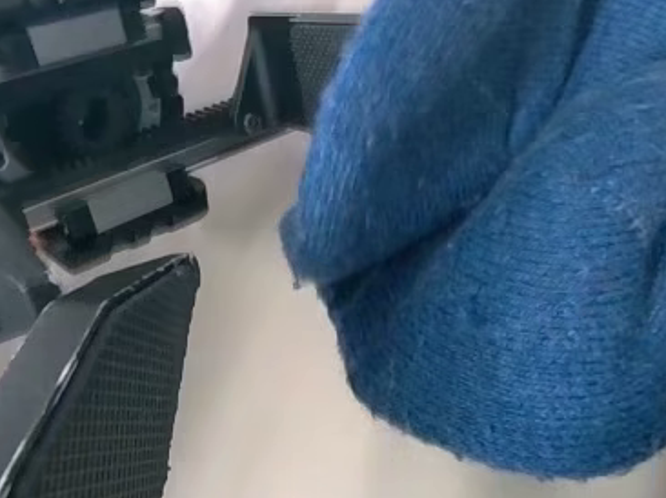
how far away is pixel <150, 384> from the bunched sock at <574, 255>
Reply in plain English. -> The actual distance between the bunched sock at <574, 255> and pixel <150, 384> is close to 5.1 cm.
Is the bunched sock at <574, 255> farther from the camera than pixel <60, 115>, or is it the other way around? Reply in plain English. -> For the bunched sock at <574, 255> versus pixel <60, 115>, the deeper object is pixel <60, 115>.
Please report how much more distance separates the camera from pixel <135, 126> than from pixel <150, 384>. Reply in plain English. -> How much farther pixel <135, 126> is than pixel <150, 384> from the camera: 7.6 cm.
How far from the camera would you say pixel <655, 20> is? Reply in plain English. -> The camera depth at pixel <655, 20> is 9.3 cm.
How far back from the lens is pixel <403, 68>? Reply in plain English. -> The distance between the camera and pixel <403, 68> comes out to 8.2 cm.
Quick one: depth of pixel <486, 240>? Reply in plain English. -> Pixel <486, 240> is at a depth of 8.9 cm.
